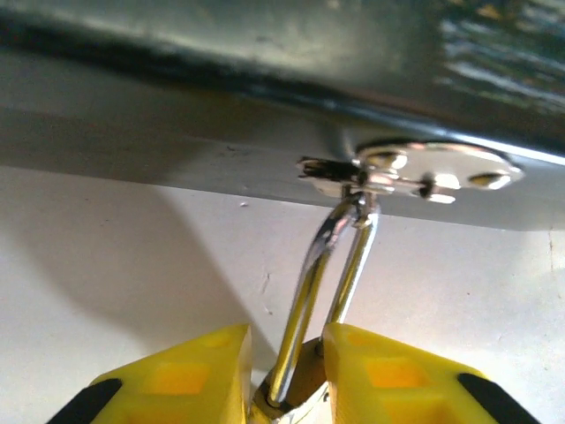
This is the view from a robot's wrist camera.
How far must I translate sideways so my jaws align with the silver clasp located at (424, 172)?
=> Best guess: 2.5 centimeters to the right.
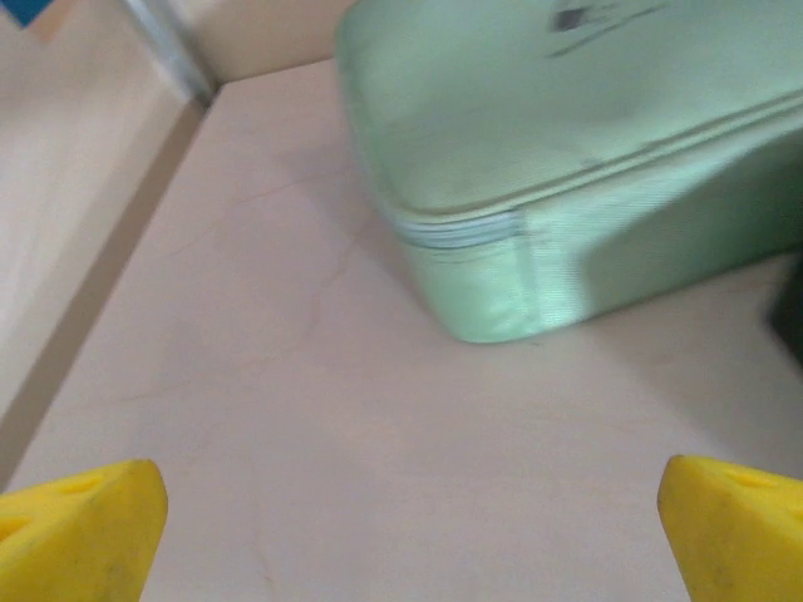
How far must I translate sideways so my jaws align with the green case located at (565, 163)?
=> Best guess: 5.8 centimeters to the right.
